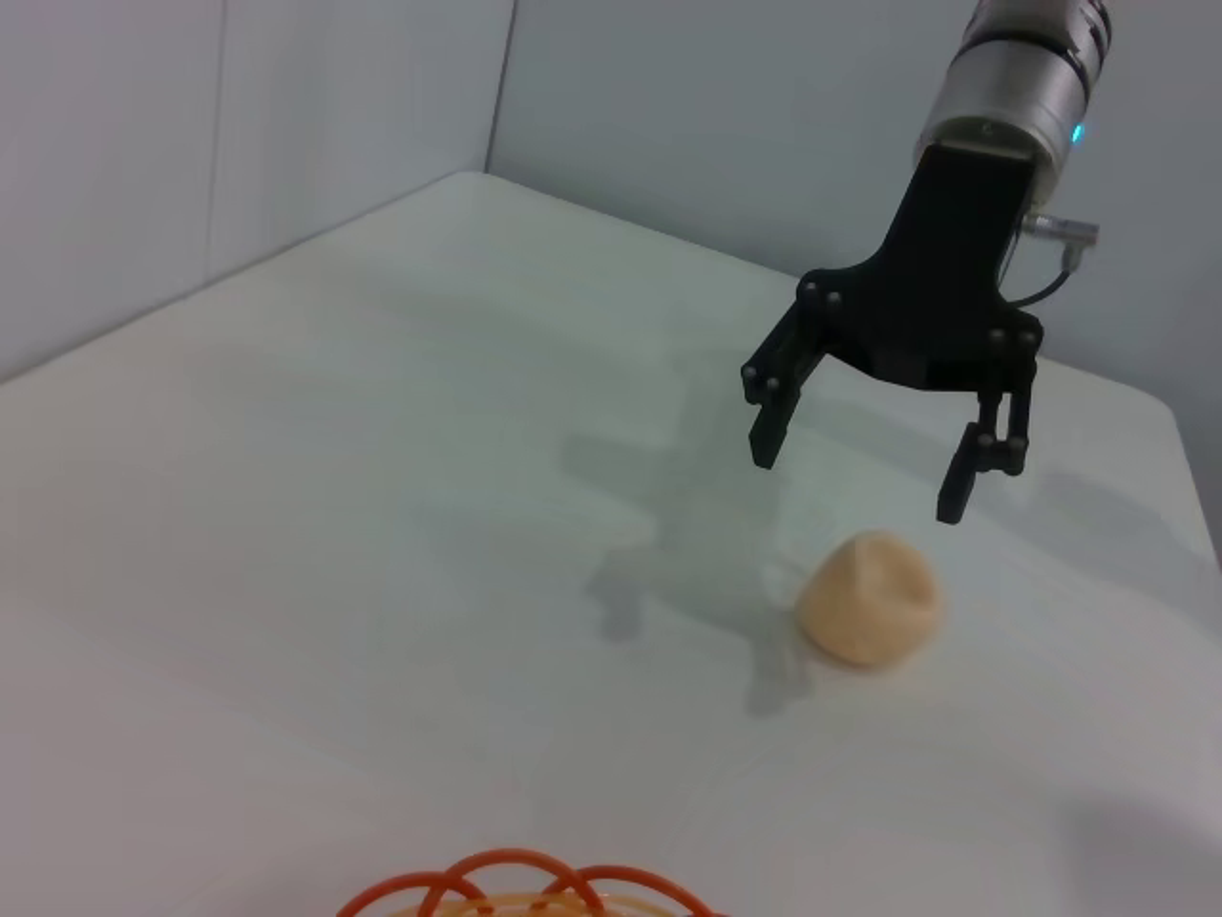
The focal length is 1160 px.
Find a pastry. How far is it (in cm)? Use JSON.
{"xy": [869, 598], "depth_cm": 48.6}
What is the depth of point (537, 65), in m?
0.948
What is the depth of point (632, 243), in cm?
92.3
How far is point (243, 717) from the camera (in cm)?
39.9
